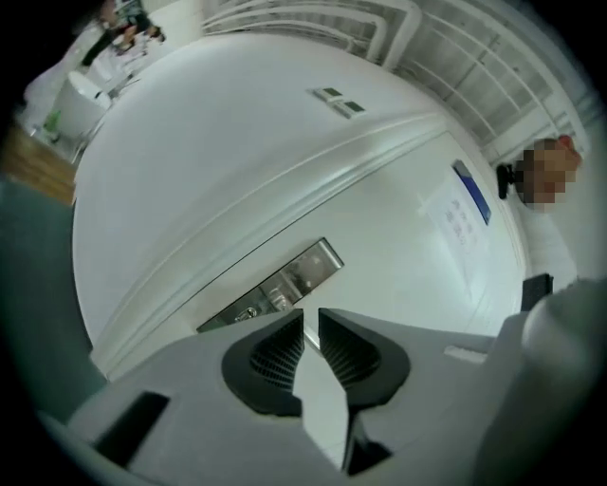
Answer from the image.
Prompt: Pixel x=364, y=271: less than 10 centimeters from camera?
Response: No

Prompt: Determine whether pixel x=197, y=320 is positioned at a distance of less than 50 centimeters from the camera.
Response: Yes

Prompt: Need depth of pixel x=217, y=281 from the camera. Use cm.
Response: 24.1

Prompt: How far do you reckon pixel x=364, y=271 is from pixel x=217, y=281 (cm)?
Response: 28.7

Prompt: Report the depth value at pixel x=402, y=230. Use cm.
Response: 29.4

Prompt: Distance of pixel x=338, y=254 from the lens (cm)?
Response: 27.4

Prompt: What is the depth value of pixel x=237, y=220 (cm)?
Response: 25.2

